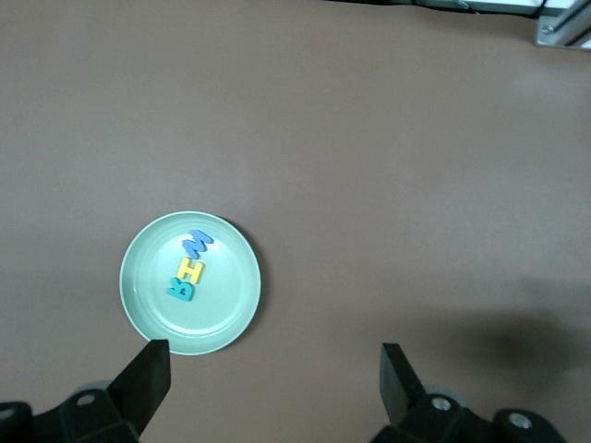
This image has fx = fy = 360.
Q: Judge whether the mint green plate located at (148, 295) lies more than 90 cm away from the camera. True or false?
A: False
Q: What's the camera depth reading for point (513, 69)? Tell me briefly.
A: About 50.3 cm.
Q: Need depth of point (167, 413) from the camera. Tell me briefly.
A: It's about 51.6 cm away.
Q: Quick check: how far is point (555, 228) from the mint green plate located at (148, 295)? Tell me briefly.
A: 58.3 cm
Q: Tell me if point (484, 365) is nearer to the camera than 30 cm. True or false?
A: False
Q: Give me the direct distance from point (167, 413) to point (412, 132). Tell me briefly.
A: That's roughly 53.7 cm.
